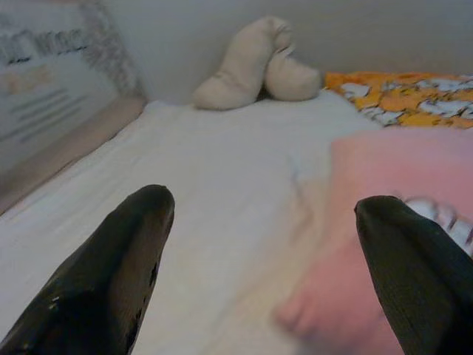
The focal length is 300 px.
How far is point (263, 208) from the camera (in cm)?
49.5
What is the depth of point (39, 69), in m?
0.716
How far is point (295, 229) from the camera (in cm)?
43.9
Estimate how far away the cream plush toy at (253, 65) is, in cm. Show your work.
True size: about 23.9 cm
Endpoints: (248, 25), (257, 95)
Size in pixels = sqrt((257 - 248)^2 + (95 - 25)^2) = 71 px
Depth = focal length * true size / size in pixels = 300 * 23.9 / 71 = 101.0 cm
